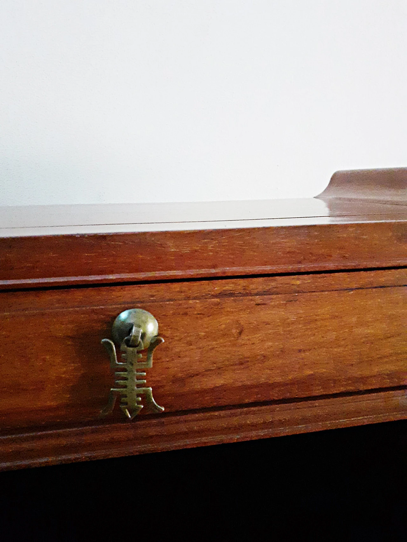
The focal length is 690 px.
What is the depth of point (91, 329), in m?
0.462
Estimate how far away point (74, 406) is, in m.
0.470
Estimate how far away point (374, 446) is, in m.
0.524
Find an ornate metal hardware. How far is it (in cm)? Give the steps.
Pixel: (128, 372)
Edges: (128, 418), (135, 308)
Size in pixels = √((135 - 128)² + (418 - 308)²) = 110 px
Physical size ≈ 7.3 cm
Distance = focal length × physical size / size in pixels = 690 × 7.3 / 110 = 45.8 cm
